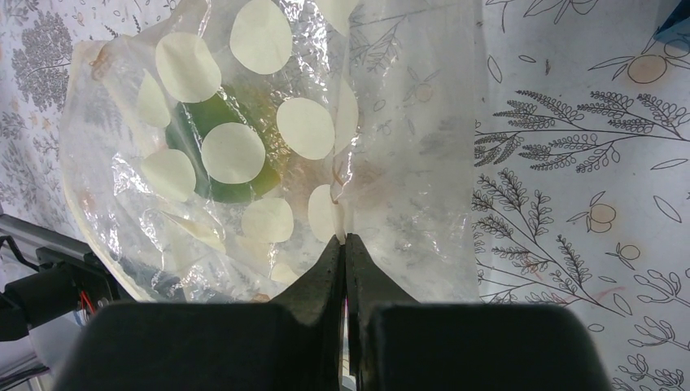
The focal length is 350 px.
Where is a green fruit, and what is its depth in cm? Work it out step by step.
Location: (197, 117)
Edge pixels: (211, 97), (251, 200)
Apparent size = √((251 − 211)² + (200 − 97)²) = 110 px
Physical size ≈ 5.0 cm
Distance from the camera = focal length × physical size ÷ apparent size = 350 × 5.0 ÷ 110 = 15.9 cm
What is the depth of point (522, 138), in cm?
16.3
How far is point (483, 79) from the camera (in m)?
0.164
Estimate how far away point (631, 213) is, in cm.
14.9
